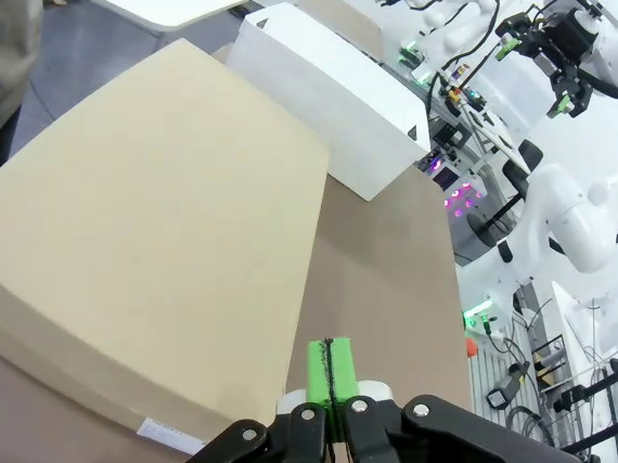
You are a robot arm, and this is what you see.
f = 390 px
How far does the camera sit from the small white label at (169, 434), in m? Depth: 0.212 metres.
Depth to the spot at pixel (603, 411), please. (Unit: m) The depth is 0.821 metres.
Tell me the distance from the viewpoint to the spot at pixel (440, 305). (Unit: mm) Roughly 603 millimetres from the viewpoint.
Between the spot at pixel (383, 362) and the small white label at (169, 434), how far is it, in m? Roughly 0.298 metres.
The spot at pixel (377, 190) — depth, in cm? Approximately 65.4 centimetres.
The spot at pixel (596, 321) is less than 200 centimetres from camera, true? yes
